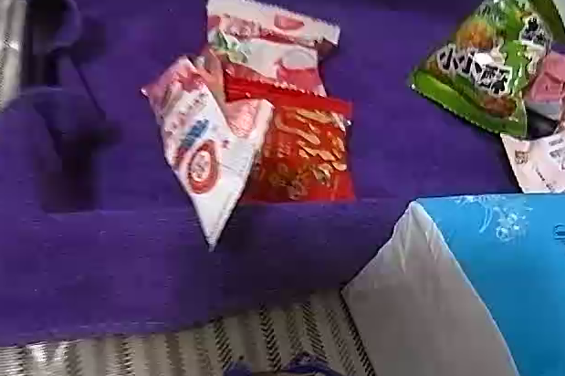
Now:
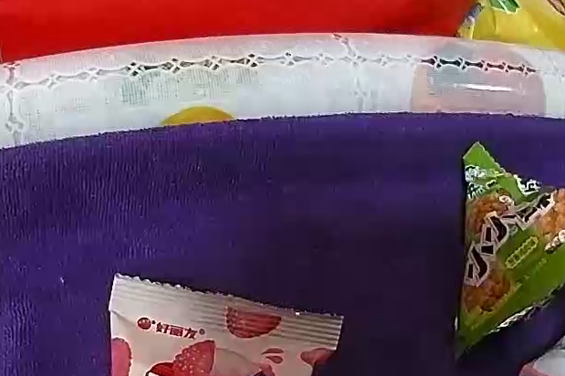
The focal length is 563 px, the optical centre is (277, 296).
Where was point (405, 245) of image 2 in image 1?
[379, 29]
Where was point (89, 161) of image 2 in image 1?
out of view
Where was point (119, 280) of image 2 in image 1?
out of view
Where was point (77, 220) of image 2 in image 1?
out of view
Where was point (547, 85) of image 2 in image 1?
out of view
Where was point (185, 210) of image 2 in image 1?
out of view
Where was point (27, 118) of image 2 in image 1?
out of view
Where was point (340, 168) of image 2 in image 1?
out of view
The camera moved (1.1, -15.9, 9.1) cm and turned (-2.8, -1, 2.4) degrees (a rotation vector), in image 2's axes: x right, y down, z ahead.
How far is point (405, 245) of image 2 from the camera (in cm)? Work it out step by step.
Match in image 1: (379, 29)
Lens distortion: too large to triangulate
Depth by eye ≈ 20.8 cm
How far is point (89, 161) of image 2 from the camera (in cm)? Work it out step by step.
Match in image 1: out of view, so can't triangulate
Depth by eye ≈ 16.6 cm
